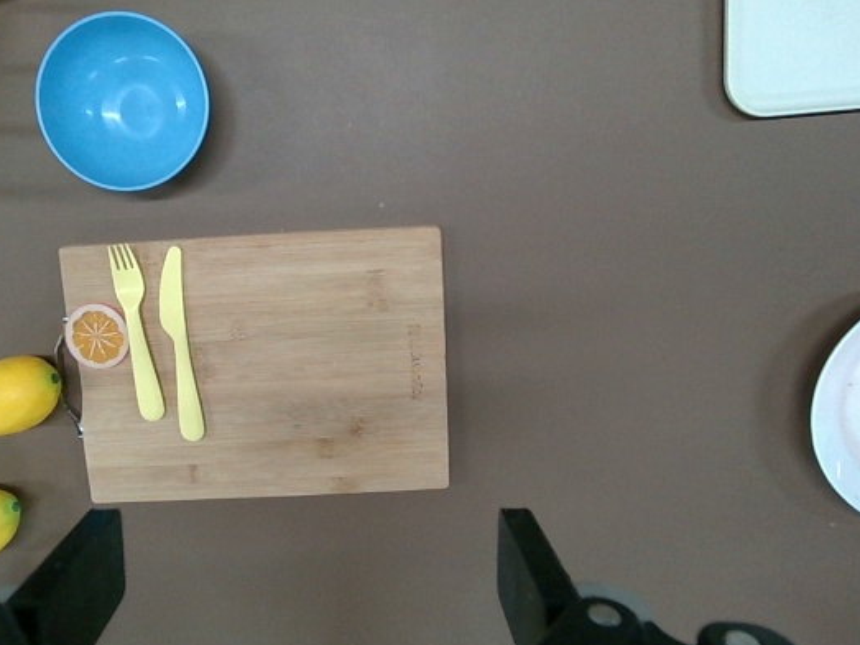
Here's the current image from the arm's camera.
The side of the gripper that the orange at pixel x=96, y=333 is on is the left.
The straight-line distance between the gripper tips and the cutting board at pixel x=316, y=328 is 394 mm.
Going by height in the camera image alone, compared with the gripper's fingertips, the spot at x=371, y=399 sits higher.
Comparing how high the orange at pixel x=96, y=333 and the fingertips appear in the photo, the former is higher.
